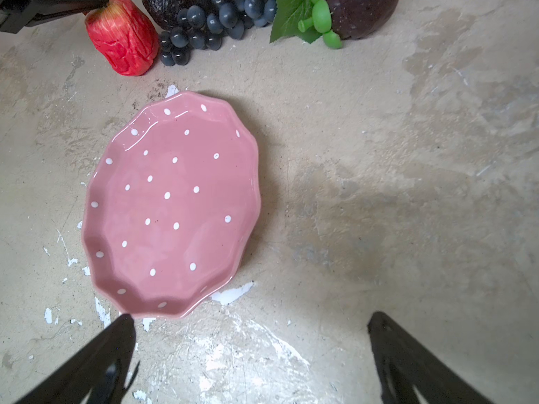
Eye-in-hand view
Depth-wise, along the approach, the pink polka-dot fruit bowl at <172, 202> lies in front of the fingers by fourteen centimetres.
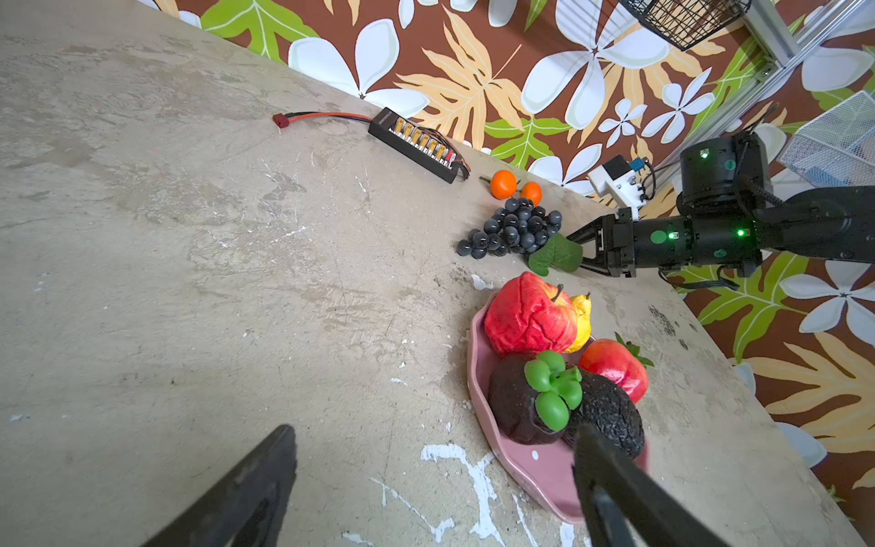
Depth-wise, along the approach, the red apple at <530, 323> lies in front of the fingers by fourteen centimetres.
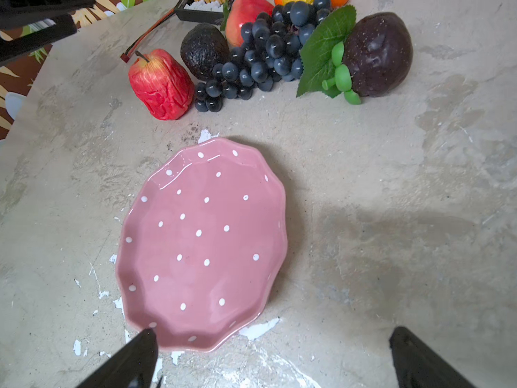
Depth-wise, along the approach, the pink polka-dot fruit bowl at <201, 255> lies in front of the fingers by thirteen centimetres.
